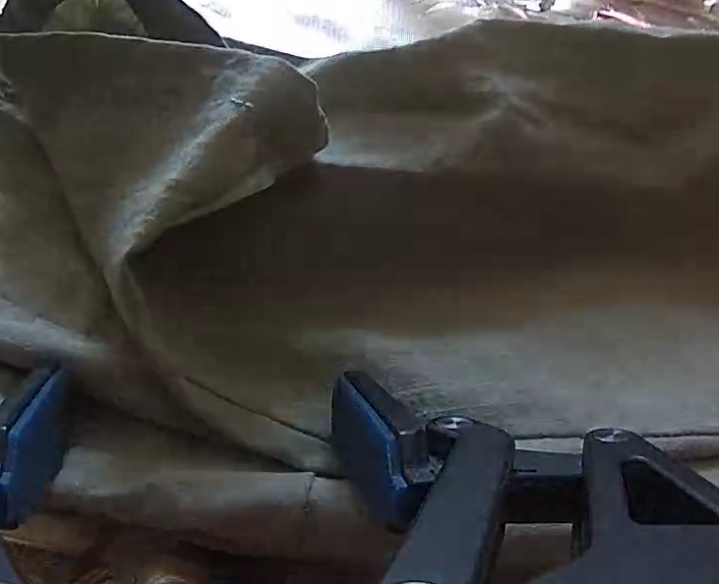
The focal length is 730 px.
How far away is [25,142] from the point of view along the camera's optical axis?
0.173m

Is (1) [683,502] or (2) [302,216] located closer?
(1) [683,502]

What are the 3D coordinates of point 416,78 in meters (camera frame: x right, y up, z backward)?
(0.016, 0.054, -0.184)

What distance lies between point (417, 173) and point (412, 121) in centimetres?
1.8

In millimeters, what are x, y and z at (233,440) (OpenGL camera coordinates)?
(-25, -30, -145)

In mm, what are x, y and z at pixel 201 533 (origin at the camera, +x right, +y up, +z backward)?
(-29, -48, -138)

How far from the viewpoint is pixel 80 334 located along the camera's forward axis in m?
0.152

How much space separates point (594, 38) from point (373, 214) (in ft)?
0.268

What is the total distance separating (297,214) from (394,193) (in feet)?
0.076

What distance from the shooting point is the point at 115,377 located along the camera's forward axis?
0.481 ft

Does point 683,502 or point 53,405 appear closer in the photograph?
point 683,502

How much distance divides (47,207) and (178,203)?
0.135 feet

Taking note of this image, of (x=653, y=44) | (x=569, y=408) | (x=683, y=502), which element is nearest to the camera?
(x=683, y=502)

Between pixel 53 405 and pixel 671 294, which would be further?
pixel 671 294

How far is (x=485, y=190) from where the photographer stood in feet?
0.563

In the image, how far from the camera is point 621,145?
0.179 m

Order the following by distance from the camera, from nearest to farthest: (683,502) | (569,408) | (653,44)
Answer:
(683,502), (569,408), (653,44)

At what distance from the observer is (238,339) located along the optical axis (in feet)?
0.517

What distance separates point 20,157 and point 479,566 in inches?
6.05

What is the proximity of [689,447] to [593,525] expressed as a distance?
3.13 inches

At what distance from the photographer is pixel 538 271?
0.564 feet

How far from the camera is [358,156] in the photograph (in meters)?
0.172

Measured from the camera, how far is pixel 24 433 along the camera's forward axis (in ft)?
0.352
